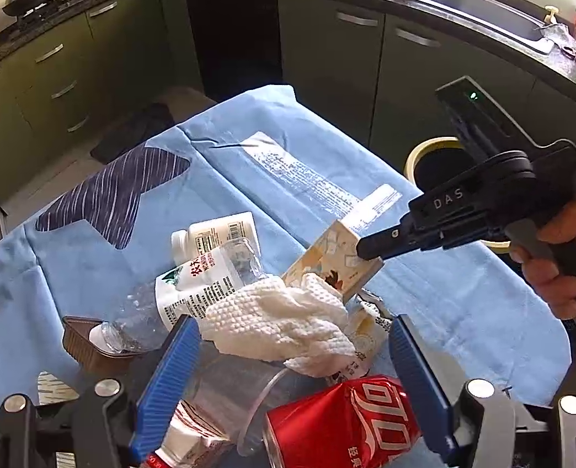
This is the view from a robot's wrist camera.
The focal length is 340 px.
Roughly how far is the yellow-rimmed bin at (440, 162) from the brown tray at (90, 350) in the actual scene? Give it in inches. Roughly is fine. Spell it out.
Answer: twenty-three inches
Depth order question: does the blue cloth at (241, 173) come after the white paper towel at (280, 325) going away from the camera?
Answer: yep
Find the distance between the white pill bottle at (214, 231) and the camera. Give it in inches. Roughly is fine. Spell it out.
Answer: twelve inches
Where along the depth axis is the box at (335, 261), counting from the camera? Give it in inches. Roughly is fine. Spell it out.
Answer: eleven inches
